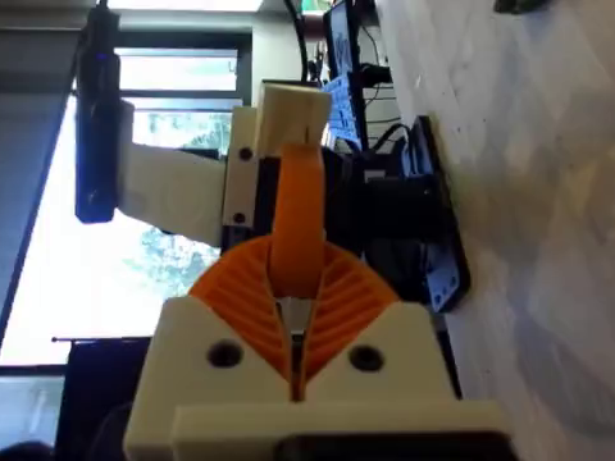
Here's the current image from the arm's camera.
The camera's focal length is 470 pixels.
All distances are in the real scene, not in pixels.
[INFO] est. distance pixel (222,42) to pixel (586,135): 3.10 m.
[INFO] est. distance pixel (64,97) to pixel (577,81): 2.97 m.
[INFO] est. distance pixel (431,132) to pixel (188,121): 2.64 m.
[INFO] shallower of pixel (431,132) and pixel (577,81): Pixel (577,81).
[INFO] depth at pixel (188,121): 2.91 m.
